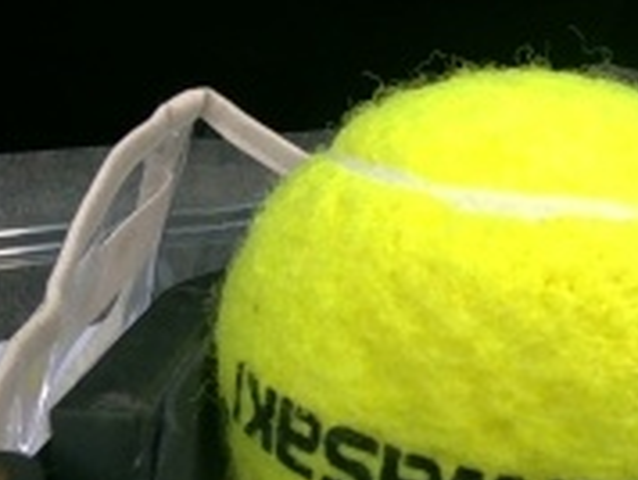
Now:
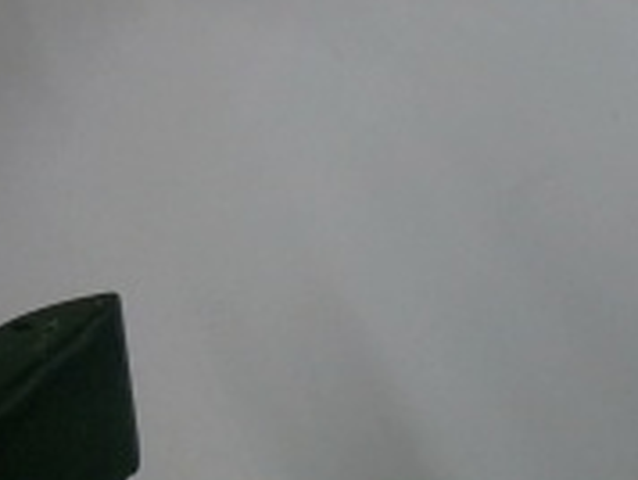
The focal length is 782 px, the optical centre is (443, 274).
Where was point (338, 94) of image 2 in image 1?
out of view
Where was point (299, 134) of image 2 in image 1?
out of view
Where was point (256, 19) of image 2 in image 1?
out of view
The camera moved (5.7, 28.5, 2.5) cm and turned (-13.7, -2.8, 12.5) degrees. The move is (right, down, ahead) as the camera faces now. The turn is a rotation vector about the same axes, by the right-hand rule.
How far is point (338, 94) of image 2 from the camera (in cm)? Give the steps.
Match in image 1: out of view, so can't triangulate
Depth by eye ≈ 24.6 cm
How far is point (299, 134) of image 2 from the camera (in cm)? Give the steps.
Match in image 1: out of view, so can't triangulate
Depth by eye ≈ 23.8 cm
